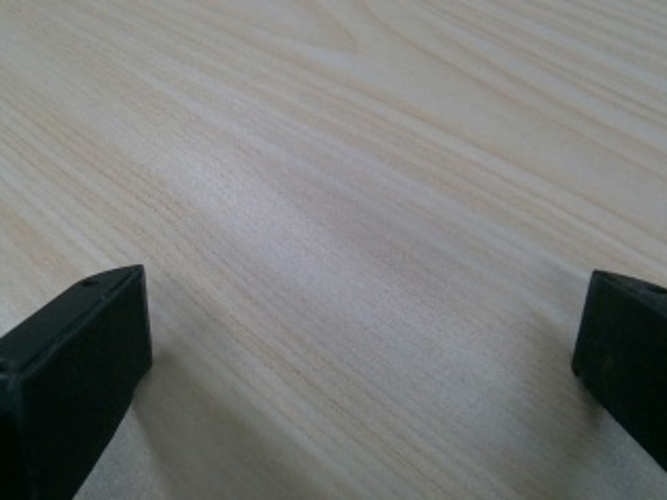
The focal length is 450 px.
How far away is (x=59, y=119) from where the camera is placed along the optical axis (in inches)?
5.03

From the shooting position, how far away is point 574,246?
114 millimetres

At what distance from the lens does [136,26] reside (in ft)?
0.48

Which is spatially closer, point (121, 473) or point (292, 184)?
point (121, 473)

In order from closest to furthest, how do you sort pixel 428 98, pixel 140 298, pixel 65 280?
pixel 140 298 → pixel 65 280 → pixel 428 98

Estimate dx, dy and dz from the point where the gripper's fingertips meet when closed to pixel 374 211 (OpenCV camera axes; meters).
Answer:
(0.006, -0.016, 0.004)

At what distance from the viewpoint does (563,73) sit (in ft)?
0.47

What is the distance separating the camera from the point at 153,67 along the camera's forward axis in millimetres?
138

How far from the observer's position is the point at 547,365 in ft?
0.33

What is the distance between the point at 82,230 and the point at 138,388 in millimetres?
44

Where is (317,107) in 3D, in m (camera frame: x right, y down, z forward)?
(-0.005, -0.042, 0.133)

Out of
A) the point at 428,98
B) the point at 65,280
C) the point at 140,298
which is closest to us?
the point at 140,298

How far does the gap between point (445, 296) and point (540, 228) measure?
0.03 m

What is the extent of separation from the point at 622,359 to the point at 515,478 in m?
0.03

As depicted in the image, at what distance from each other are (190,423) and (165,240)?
0.04 meters

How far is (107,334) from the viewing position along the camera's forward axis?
0.07 meters

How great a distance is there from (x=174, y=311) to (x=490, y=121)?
101mm

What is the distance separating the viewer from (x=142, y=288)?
0.08 meters

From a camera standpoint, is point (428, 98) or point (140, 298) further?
point (428, 98)

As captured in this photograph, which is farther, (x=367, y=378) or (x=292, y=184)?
(x=292, y=184)

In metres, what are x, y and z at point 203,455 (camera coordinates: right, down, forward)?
(-0.026, 0.041, 0.090)

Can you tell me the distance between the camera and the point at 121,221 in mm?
113

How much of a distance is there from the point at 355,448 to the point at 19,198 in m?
0.10

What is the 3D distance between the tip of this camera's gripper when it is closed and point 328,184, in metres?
0.03

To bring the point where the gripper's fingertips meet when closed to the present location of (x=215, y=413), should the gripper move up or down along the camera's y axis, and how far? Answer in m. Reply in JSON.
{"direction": "down", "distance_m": 0.028}

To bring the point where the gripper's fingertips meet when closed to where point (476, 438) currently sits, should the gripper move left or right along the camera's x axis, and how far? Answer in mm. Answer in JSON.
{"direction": "right", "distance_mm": 25}

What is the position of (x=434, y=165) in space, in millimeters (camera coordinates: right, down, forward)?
(27, -23, 124)
